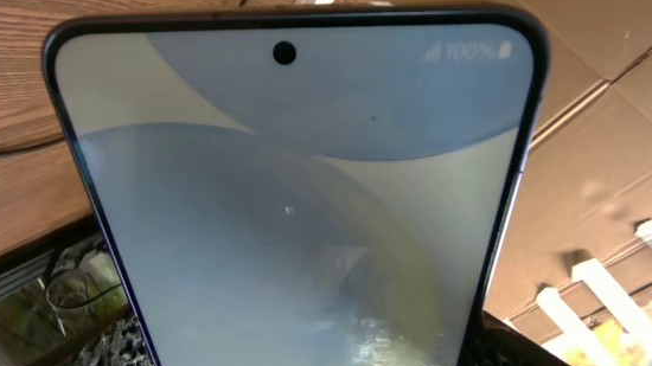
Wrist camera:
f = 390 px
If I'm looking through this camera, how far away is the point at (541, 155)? 82.4 cm.
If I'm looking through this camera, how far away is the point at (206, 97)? 6.0 cm.
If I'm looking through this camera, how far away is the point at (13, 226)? 35.4 cm.
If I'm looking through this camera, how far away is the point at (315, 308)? 8.0 cm.
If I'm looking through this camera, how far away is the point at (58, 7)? 22.9 cm.
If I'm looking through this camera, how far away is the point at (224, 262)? 7.4 cm.
